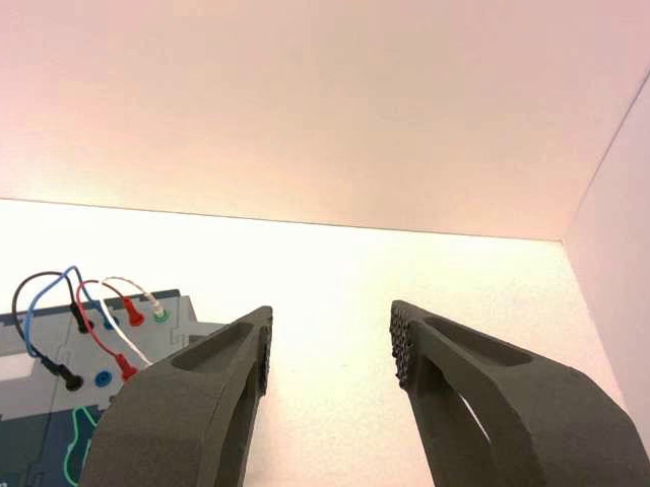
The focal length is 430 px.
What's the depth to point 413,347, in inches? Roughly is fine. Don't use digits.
five inches
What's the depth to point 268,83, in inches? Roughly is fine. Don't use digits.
eighteen inches
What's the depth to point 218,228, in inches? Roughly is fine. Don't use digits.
twenty-three inches
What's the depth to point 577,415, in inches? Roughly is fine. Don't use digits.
three inches
